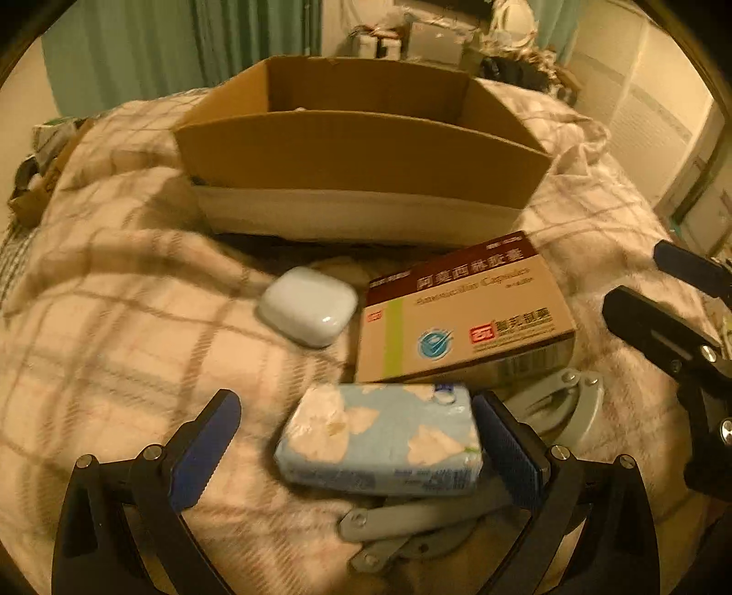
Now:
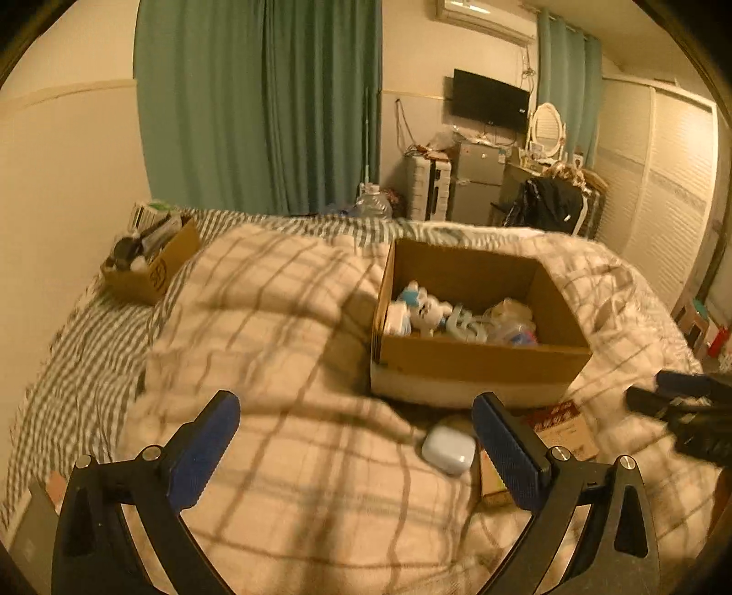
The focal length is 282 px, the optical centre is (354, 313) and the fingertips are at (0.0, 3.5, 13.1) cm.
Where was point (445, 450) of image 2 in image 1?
[297, 304]
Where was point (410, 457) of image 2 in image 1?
[239, 315]
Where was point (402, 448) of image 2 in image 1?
[235, 304]
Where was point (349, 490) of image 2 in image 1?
[103, 359]
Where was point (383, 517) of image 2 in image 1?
[146, 412]
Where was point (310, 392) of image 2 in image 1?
[105, 231]
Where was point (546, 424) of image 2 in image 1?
[475, 265]
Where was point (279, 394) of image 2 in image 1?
[77, 244]
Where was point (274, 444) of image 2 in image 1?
[58, 304]
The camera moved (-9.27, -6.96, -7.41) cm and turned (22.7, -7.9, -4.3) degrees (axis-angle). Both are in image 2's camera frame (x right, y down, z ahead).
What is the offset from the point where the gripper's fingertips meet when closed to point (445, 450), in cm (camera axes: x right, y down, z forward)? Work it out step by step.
Match in image 1: (297, 304)
Lens distortion: too large to triangulate
Depth by eye ≈ 21.8 cm
Right of the camera ≈ 8.0 cm
Down from the camera ≈ 12.1 cm
From the fingertips = (right, down, depth) - fingertips = (8.0, 12.1, 21.8) - (0.0, 3.5, 13.1) = (8.0, 8.6, 8.7) cm
Between the fingers? no
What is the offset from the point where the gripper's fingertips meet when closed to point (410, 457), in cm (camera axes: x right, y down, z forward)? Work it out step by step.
Match in image 1: (239, 315)
Lens distortion: too large to triangulate
Depth by eye ≈ 21.5 cm
Right of the camera ≈ 4.8 cm
Down from the camera ≈ 12.4 cm
From the fingertips = (right, down, depth) - fingertips = (4.8, 12.4, 21.5) - (0.0, 3.5, 13.1) = (4.8, 8.9, 8.4) cm
Between the fingers? no
